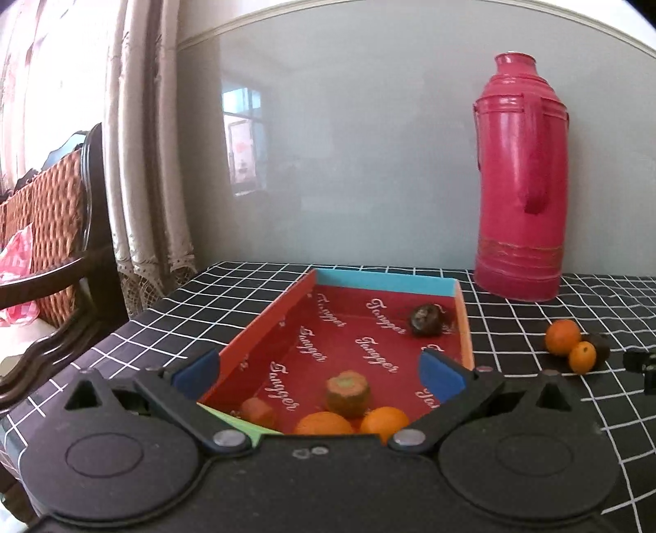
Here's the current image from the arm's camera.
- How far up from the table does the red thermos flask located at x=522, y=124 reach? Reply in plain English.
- It stands 13.4 inches high.
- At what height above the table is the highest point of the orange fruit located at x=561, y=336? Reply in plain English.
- Its top is 1.4 inches up.
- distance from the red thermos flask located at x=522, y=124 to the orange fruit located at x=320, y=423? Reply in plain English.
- Best guess: 15.4 inches.
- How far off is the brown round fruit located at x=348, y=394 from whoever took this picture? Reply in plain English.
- Maybe 8.1 inches.
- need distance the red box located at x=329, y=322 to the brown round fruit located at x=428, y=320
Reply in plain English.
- About 4.5 inches, straight-line.
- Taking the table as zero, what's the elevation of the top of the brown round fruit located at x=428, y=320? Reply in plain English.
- Its top is 1.2 inches up.
